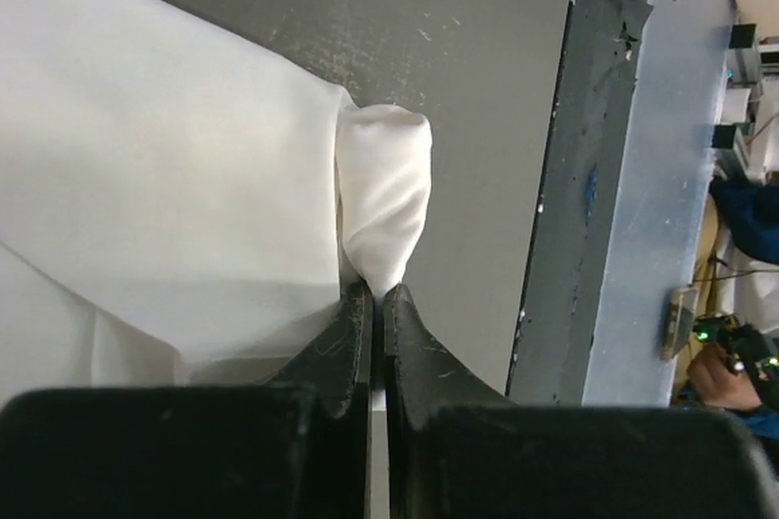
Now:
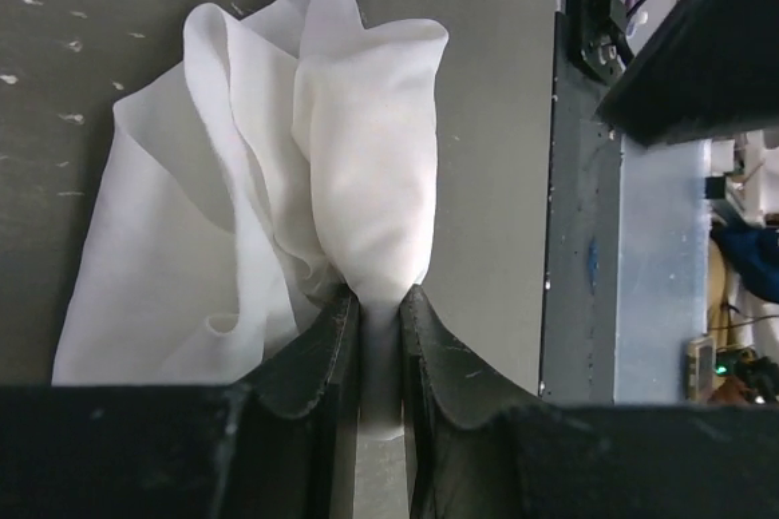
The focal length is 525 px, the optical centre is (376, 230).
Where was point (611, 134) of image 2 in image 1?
[627, 54]
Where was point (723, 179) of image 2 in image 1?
[733, 129]
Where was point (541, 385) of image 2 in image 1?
[521, 312]
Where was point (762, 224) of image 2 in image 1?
[763, 181]
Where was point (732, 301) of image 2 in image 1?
[721, 255]
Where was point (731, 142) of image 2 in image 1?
[746, 92]
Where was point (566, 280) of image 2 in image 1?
[561, 206]
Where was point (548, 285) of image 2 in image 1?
[540, 208]
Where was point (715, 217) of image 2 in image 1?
[717, 169]
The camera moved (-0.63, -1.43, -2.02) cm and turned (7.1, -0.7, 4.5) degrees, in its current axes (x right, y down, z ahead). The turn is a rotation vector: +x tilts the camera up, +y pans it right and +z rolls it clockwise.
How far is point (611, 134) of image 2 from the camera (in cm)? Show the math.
Match in image 1: (627, 54)
Lens distortion: small
With the camera's turn undone = (627, 54) rotated by (-7.1, 0.7, -4.5) degrees = (614, 104)
Parallax in y = 104 - 134 = -30 px
Pixels from centre = 104 - 230 = -126 px
Depth = (focal length · move down - pixels from centre · move ahead) / parallax = (525 · (-1.43) - (-126) · (-2.02)) / (-30) = (-750.75 - 254.52) / (-30) = -1005.27 / (-30) = 33.5 cm
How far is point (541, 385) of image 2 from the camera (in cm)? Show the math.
Match in image 1: (521, 312)
Lens distortion: small
With the camera's turn undone = (521, 312) rotated by (-7.1, 0.7, -4.5) degrees = (541, 368)
Parallax in y = 368 - 385 = -17 px
Pixels from centre = 368 - 230 = 138 px
Depth = (focal length · move down - pixels from centre · move ahead) / parallax = (525 · (-1.43) - 138 · (-2.02)) / (-17) = (-750.75 - (-278.76)) / (-17) = -471.99 / (-17) = 27.8 cm
